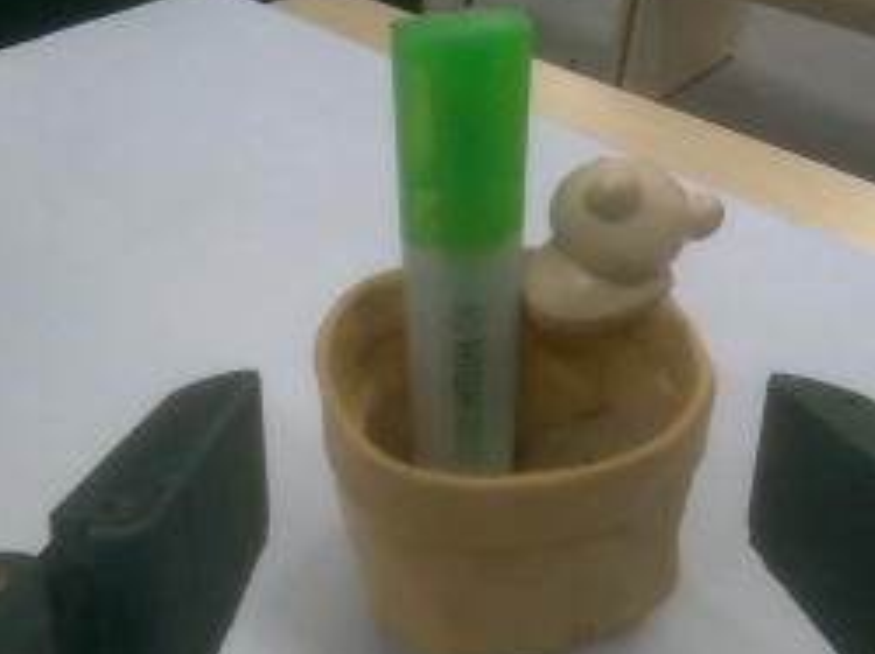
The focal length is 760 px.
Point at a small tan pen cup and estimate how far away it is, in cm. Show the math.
Location: (519, 561)
Opposite edges: (329, 460), (684, 496)
Size in pixels = √((684 - 329)² + (496 - 460)²) = 357 px
Actual size ≈ 6.8 cm
Depth = focal length × actual size / size in pixels = 760 × 6.8 / 357 = 14.5 cm
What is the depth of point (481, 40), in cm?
11.9
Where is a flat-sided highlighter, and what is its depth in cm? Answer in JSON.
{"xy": [463, 54], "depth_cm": 12.0}
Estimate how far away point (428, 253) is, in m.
0.14
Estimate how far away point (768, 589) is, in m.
0.20
